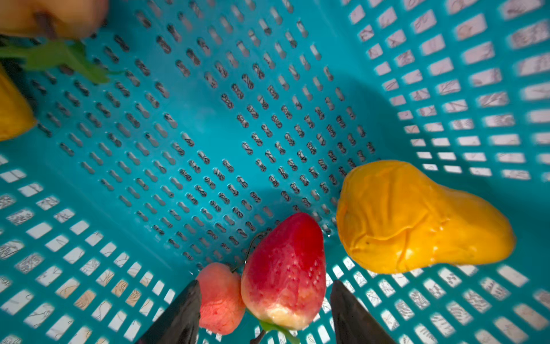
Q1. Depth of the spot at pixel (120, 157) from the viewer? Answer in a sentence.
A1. The spot at pixel (120, 157) is at a depth of 13.1 cm.

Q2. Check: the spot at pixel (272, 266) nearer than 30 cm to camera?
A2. yes

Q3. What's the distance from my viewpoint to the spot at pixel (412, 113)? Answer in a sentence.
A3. The camera is separated from the spot at pixel (412, 113) by 11.7 cm.

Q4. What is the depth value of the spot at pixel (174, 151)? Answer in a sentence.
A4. The picture puts the spot at pixel (174, 151) at a depth of 13.4 cm.

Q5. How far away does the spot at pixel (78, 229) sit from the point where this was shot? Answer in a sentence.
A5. The estimated depth of the spot at pixel (78, 229) from the camera is 12.5 cm.

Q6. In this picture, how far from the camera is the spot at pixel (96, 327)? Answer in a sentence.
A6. The distance from the camera to the spot at pixel (96, 327) comes out to 10.9 cm.

